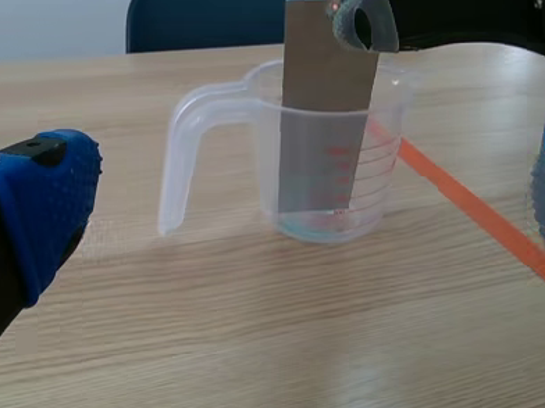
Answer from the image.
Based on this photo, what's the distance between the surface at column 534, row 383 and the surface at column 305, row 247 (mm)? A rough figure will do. 131
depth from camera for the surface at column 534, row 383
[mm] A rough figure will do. 236
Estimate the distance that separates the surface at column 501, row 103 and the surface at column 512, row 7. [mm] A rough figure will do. 352
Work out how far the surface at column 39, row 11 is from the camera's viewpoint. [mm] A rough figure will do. 1183
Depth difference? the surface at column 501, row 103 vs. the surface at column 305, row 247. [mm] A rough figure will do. 207
